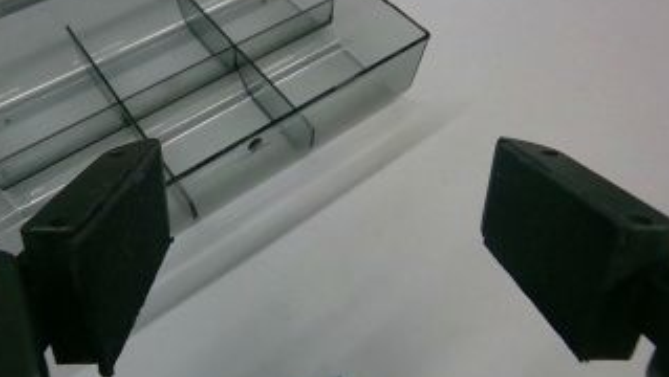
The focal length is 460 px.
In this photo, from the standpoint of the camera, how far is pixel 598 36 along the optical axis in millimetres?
275

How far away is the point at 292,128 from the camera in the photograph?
0.589 feet

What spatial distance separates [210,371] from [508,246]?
117 mm

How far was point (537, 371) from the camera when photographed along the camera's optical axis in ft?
0.58

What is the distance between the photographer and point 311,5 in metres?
0.25

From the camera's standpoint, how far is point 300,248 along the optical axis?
193mm

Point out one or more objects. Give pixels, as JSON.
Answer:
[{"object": "smoke-grey transparent plastic organiser box", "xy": [166, 93]}]

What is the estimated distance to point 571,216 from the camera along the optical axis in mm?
85

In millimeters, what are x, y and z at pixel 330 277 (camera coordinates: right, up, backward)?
(-2, -37, -187)

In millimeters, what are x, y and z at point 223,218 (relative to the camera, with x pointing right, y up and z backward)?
(-49, -13, -197)

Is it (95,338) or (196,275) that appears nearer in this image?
(95,338)

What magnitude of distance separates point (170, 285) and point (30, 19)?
14.3 cm

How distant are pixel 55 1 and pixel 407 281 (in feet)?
0.67

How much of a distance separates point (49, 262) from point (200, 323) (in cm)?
11.4

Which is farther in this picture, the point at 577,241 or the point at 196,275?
the point at 196,275

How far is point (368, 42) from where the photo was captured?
228mm

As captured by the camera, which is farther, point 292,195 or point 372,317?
point 292,195

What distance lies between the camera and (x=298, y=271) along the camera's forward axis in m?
0.19
